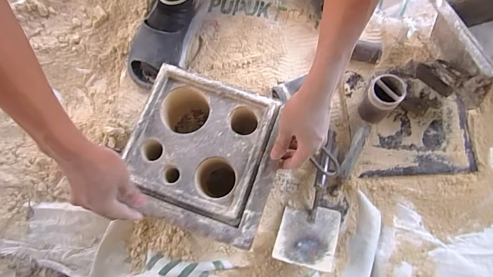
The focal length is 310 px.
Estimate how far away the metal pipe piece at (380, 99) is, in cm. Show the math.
Edges: (360, 117), (400, 77)
True size ≈ 11.0 cm
Size in pixels = √((400 - 360)² + (117 - 77)²) = 57 px
Depth = focal length × true size / size in pixels = 310 × 11.0 / 57 = 59.8 cm
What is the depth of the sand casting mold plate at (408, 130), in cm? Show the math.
Edges: (355, 165), (476, 165)
True size ≈ 25.5 cm
Size in pixels = 476 - 355 = 121 px
Depth = focal length × true size / size in pixels = 310 × 25.5 / 121 = 65.3 cm
